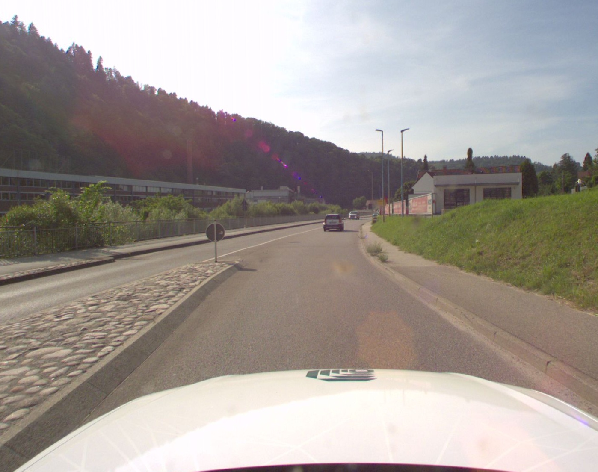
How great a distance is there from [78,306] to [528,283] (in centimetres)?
775

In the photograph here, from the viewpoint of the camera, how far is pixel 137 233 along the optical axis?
25.0 meters

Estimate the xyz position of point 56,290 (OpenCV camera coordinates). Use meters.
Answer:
(-5.76, 1.28, 10.65)

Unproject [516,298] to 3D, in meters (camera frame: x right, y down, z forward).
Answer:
(3.45, 0.98, 6.32)

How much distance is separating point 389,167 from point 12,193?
67.7m

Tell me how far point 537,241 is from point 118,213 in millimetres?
55221

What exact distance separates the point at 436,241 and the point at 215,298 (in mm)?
8208

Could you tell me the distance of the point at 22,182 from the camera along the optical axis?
82.4 metres

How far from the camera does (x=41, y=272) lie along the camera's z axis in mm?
13662

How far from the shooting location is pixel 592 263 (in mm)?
6321

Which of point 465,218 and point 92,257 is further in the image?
point 92,257

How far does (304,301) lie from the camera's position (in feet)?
24.9

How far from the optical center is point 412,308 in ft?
21.7

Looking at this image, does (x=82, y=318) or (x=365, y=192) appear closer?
(x=82, y=318)

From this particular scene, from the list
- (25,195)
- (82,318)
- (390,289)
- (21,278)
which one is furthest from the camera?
(25,195)

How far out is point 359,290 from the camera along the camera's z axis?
8.34m

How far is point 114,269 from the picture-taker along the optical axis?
14.7 metres

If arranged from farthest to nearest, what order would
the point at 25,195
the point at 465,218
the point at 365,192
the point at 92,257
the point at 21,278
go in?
the point at 25,195, the point at 365,192, the point at 92,257, the point at 465,218, the point at 21,278

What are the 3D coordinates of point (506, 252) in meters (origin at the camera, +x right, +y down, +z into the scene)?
(4.69, 0.37, 8.99)

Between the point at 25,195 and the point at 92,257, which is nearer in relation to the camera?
the point at 92,257

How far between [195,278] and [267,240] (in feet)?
57.4

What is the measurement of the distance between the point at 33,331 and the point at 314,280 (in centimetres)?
572

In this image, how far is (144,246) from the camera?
2278 cm
